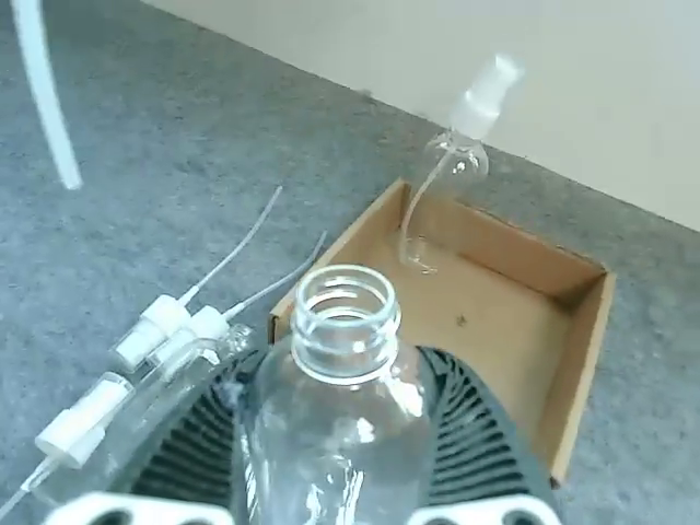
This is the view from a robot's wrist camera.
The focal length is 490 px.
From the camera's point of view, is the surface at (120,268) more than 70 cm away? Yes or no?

No

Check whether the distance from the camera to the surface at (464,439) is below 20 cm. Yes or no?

Yes

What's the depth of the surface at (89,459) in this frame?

~22.5 cm

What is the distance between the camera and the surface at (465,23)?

~41.8 cm

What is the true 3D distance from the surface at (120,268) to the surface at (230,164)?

~12.5 cm

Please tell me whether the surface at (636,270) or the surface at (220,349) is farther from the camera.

The surface at (636,270)

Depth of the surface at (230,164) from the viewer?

~38.7 cm

